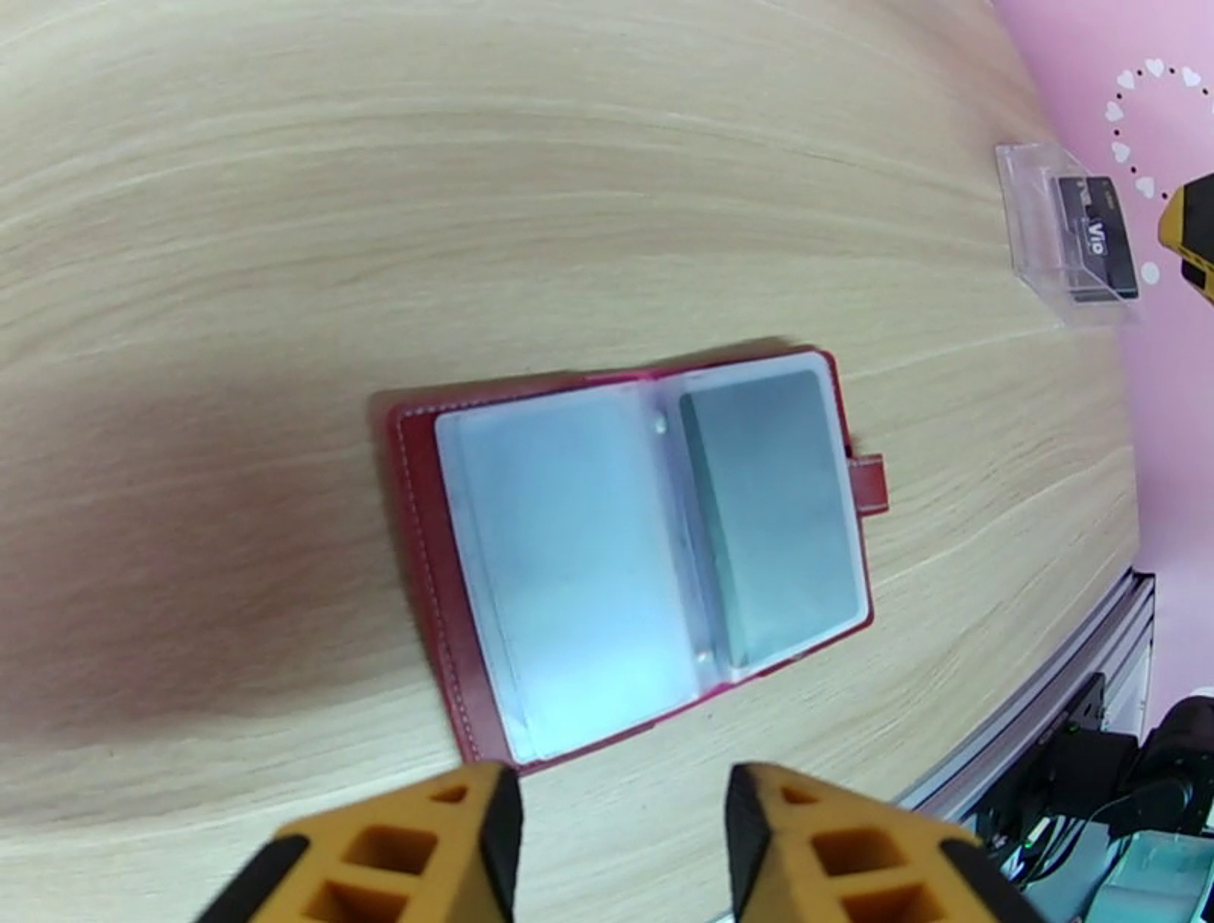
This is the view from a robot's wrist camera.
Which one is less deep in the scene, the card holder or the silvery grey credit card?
card holder
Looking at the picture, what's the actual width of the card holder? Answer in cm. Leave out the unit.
10.2
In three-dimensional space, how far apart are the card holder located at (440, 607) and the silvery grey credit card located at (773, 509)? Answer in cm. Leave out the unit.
10.4
